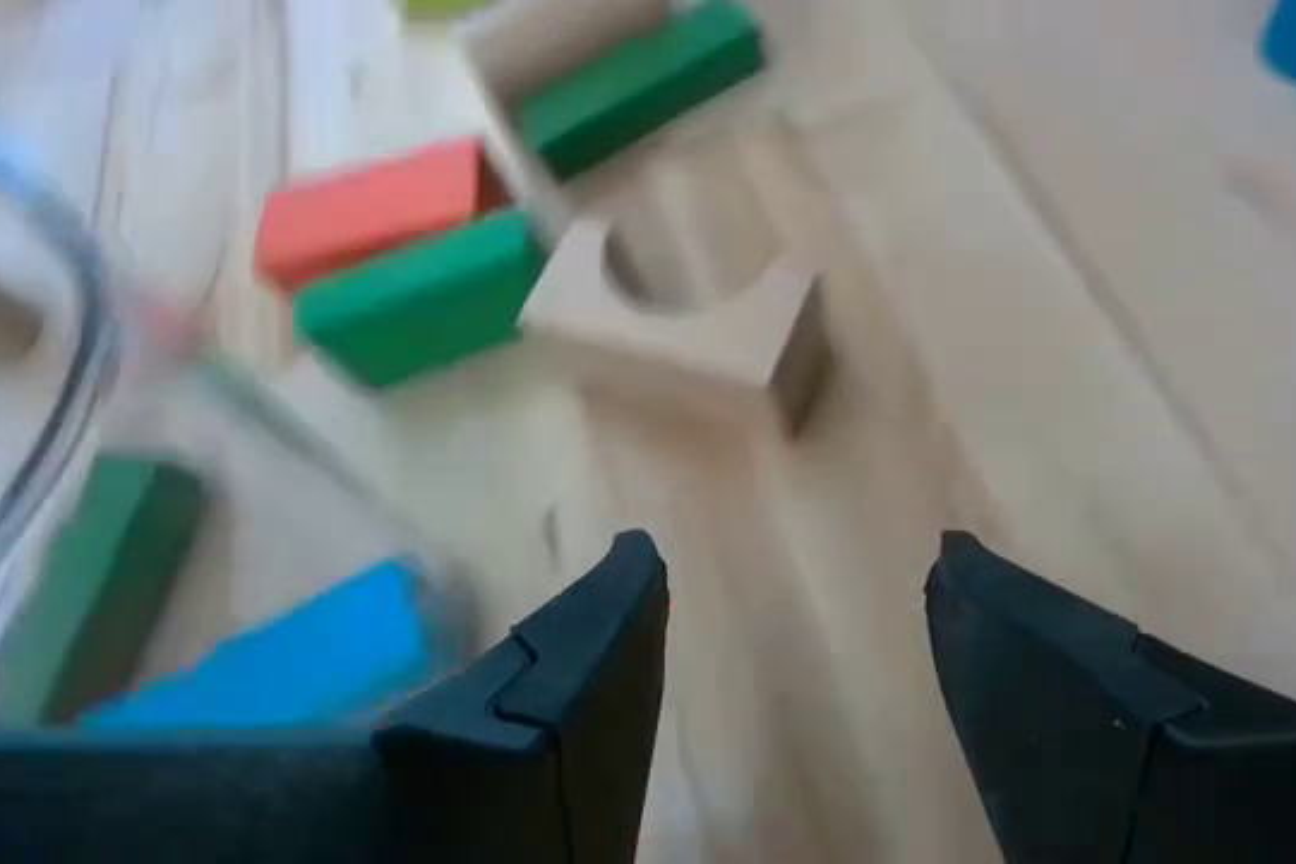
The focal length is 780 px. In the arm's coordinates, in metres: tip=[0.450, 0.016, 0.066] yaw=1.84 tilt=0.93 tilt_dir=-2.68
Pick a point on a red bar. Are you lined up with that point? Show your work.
Red bar: at (373, 207)
Going straight down, the gripper lands at: (841, 674)
Offset right in the image ≈ -0.104 m
Offset up in the image ≈ 0.112 m
Image right, in the arm's axes = (cos(yaw), sin(yaw)) = (cos(1.84), sin(1.84)) = (-0.266, 0.964)
Image up, in the arm's axes = (-sin(yaw), cos(yaw)) = (-0.964, -0.266)
Move = offset right * image right + offset up * image up = -0.104 * (-0.266, 0.964) + 0.112 * (-0.964, -0.266) = (-0.080, -0.130) m
New position = tip + move = (0.450, 0.016) + (-0.080, -0.130) = (0.370, -0.114) m
Distance to move = sqrt((-0.080)^2 + (-0.130)^2) = 0.153 m
Lined up (within 0.02 m)? 0.153 >= 0.02, so no
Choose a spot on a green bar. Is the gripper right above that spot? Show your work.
Green bar: at (421, 298)
Going straight down, the gripper lands at: (841, 674)
Offset right in the image ≈ -0.088 m
Offset up in the image ≈ 0.084 m
Image right, in the arm's axes = (cos(yaw), sin(yaw)) = (cos(1.84), sin(1.84)) = (-0.266, 0.964)
Image up, in the arm's axes = (-sin(yaw), cos(yaw)) = (-0.964, -0.266)
Move = offset right * image right + offset up * image up = -0.088 * (-0.266, 0.964) + 0.084 * (-0.964, -0.266) = (-0.058, -0.107) m
New position = tip + move = (0.450, 0.016) + (-0.058, -0.107) = (0.392, -0.091) m
Distance to move = sqrt((-0.058)^2 + (-0.107)^2) = 0.122 m
Lined up (within 0.02 m)? 0.122 >= 0.02, so no
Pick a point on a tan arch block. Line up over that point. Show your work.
Tan arch block: at (680, 325)
Going straight down, the gripper lands at: (841, 674)
Offset right in the image ≈ -0.024 m
Offset up in the image ≈ 0.065 m
Image right, in the arm's axes = (cos(yaw), sin(yaw)) = (cos(1.84), sin(1.84)) = (-0.266, 0.964)
Image up, in the arm's axes = (-sin(yaw), cos(yaw)) = (-0.964, -0.266)
Move = offset right * image right + offset up * image up = -0.024 * (-0.266, 0.964) + 0.065 * (-0.964, -0.266) = (-0.056, -0.040) m
New position = tip + move = (0.450, 0.016) + (-0.056, -0.040) = (0.394, -0.024) m
Distance to move = sqrt((-0.056)^2 + (-0.040)^2) = 0.069 m
Lined up before the move (within 0.02 m)? 0.069 >= 0.02, so no
